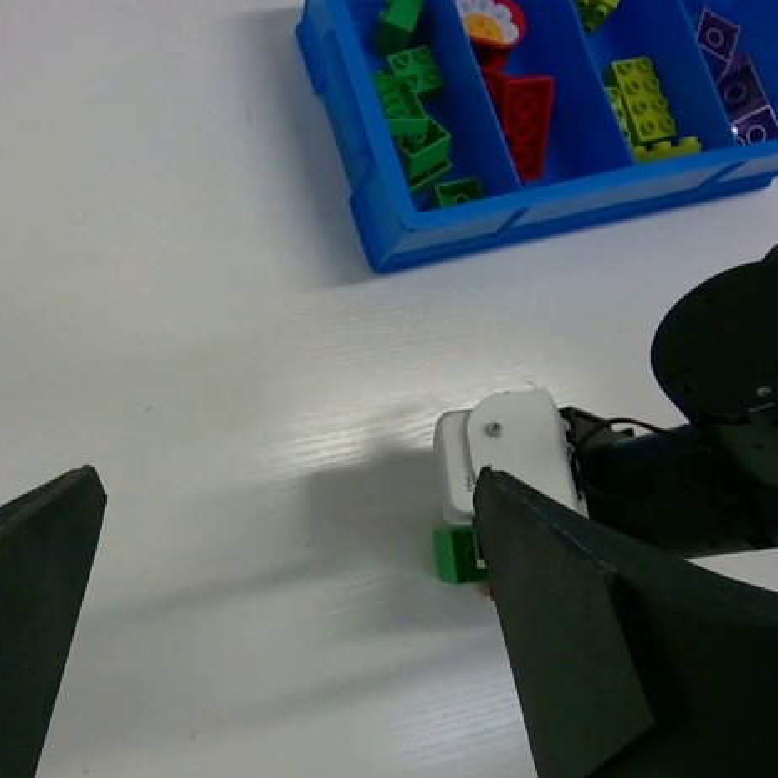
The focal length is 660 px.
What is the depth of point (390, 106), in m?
0.40
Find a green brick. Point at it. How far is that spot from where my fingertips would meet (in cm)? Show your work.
Where the fingertips would meet: pixel (286, 482), depth ~ 14.9 cm
Green brick: pixel (415, 66), depth ~ 44.0 cm
Ahead = object depth - fingertip depth = 44.0 - 14.9 = 29.1 cm
Right of the fingertips ~ 7.4 cm
Down from the fingertips ~ -24.4 cm
Distance = sqrt(ahead**2 + right**2 + down**2) = sqrt(29.1**2 + 7.4**2 + (-24.4)**2) = 38.7 cm
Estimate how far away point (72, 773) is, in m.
0.35
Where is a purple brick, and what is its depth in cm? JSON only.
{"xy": [757, 127], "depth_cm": 46.6}
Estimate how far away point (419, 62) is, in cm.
44.1
